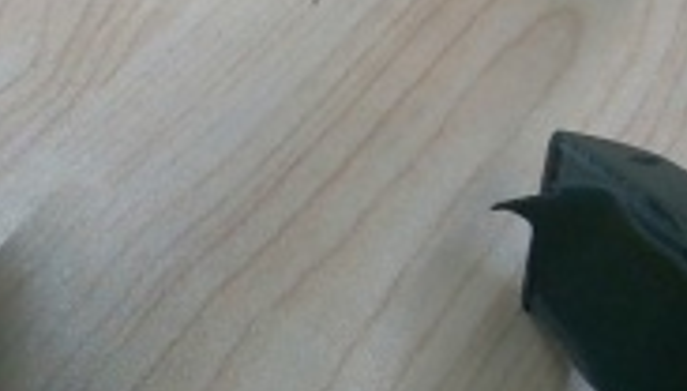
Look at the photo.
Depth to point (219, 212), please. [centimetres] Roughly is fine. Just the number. 11
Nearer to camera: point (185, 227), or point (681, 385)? point (681, 385)
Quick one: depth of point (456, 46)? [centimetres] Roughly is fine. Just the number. 13
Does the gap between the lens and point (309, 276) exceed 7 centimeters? yes
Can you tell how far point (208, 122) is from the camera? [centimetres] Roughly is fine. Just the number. 11
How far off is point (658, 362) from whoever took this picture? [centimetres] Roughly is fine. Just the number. 8
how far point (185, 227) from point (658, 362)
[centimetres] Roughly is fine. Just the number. 6
